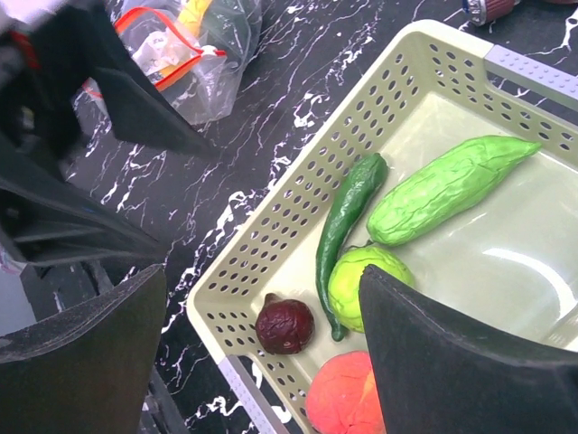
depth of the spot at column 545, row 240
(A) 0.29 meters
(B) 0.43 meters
A
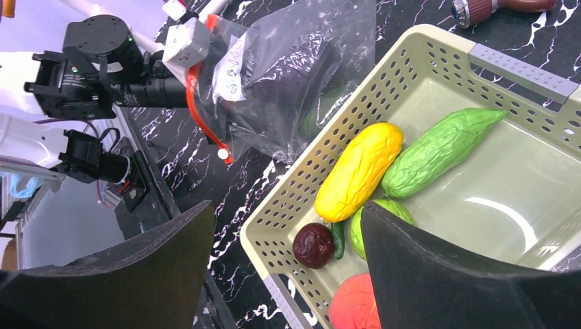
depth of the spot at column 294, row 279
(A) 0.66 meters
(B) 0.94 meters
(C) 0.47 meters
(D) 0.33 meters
D
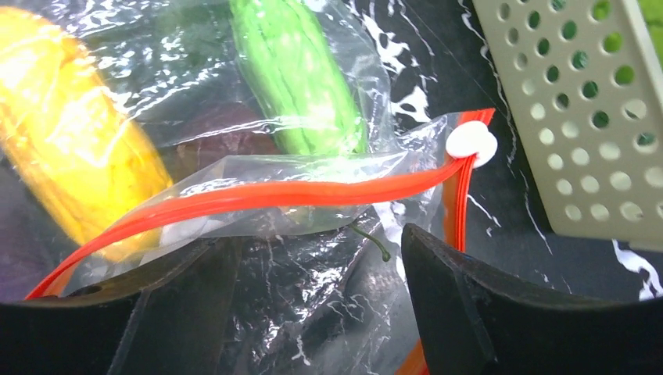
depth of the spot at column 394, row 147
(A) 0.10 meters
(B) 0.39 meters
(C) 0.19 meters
C
